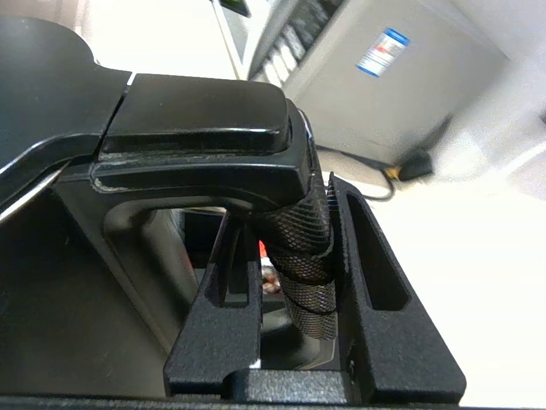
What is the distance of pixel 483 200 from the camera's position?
65.7cm

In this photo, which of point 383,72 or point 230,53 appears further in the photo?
point 230,53

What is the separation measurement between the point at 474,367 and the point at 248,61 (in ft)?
2.094

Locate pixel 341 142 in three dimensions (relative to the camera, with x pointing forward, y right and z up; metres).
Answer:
(0.680, 0.125, 0.114)

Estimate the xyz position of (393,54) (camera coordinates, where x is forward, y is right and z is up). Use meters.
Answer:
(0.545, 0.177, 0.222)

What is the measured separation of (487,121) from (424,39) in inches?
9.18

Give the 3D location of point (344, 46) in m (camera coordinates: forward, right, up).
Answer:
(0.506, 0.097, 0.216)

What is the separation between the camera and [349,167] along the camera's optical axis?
27.36 inches

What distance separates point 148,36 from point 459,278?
700mm

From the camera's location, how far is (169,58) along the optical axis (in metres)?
0.632

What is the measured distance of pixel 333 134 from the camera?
2.146ft

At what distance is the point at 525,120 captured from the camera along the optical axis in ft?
2.063

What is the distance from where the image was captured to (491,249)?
64.0 cm

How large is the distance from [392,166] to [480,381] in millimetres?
425

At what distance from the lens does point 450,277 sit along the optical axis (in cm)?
68.2

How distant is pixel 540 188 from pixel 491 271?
6.15 inches

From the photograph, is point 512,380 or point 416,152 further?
point 416,152

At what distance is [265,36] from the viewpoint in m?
0.560

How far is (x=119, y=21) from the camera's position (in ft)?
2.026

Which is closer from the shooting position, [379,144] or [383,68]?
[383,68]

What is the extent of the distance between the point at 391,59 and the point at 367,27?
3.17 inches
